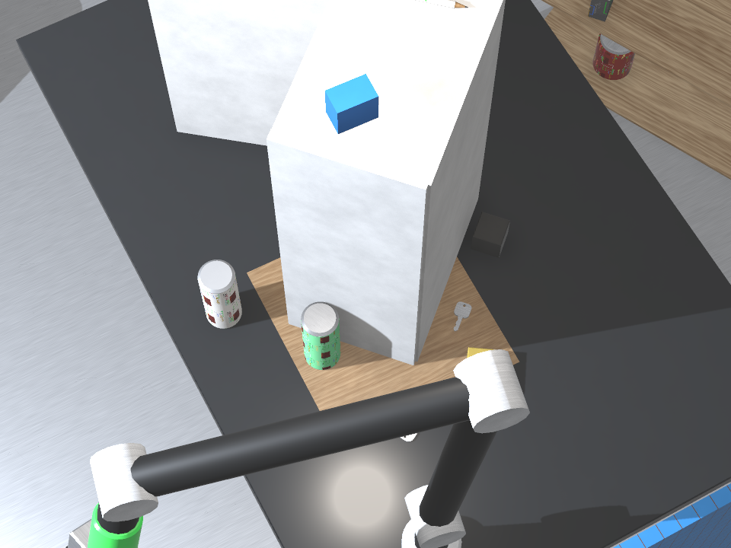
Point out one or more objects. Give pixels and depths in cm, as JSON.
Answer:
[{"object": "block", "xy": [352, 103], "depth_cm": 175.4}]

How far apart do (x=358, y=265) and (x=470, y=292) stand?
34.0 cm

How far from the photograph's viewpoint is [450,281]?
2310mm

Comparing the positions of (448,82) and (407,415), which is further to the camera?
(448,82)

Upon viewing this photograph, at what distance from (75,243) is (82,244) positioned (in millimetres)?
17

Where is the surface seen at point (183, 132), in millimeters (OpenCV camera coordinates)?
(-284, -222, 2414)

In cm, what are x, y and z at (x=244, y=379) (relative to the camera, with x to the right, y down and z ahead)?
(-17.6, 15.4, 224.5)

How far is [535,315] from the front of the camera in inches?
90.04

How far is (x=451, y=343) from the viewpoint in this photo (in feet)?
7.440

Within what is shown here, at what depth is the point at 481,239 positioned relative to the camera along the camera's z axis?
2.292m

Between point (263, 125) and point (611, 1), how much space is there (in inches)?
47.12

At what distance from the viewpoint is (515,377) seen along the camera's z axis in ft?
5.293

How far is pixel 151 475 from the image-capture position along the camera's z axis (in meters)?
1.678

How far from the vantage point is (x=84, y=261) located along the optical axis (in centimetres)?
333.7

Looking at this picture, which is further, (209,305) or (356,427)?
(209,305)

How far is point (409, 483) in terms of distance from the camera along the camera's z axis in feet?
7.145

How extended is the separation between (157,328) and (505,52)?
3.725 ft

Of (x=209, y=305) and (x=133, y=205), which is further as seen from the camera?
(x=133, y=205)
